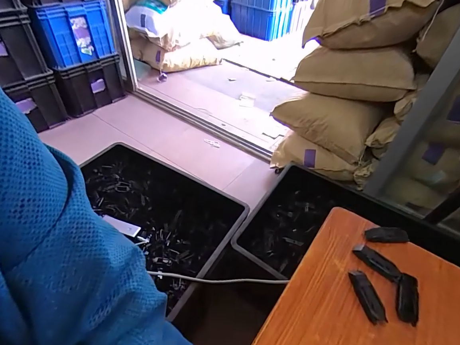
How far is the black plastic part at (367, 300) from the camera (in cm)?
35.1
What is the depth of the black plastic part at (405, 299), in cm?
35.1
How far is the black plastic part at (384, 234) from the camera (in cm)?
42.0
